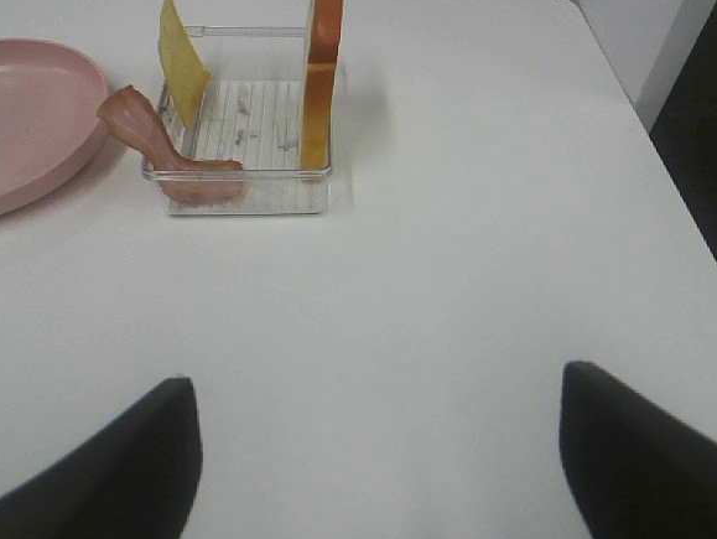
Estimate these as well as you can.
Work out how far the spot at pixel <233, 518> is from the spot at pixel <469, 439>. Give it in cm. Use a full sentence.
Taking depth into account, the spot at pixel <233, 518> and the spot at pixel <469, 439> are 13.7 centimetres apart.
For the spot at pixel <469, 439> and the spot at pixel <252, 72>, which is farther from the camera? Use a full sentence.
Of the spot at pixel <469, 439> and the spot at pixel <252, 72>, the more distant from the viewpoint is the spot at pixel <252, 72>.
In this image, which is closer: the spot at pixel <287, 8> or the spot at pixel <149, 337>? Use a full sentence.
In the depth comparison of the spot at pixel <287, 8> and the spot at pixel <149, 337>, the closer one is the spot at pixel <149, 337>.
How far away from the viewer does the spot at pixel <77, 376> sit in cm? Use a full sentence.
The camera sees the spot at pixel <77, 376> at a depth of 38.3 centimetres.
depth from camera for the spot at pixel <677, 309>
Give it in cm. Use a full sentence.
Along the camera's viewing axis, the spot at pixel <677, 309> is 42.1 centimetres out.
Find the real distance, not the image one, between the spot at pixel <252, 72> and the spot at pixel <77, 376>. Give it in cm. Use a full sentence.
The vector from the spot at pixel <252, 72> to the spot at pixel <77, 376> has a length of 31.7 centimetres.
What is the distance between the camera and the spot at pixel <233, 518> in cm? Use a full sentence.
Measured from the camera, the spot at pixel <233, 518> is 33.3 centimetres away.
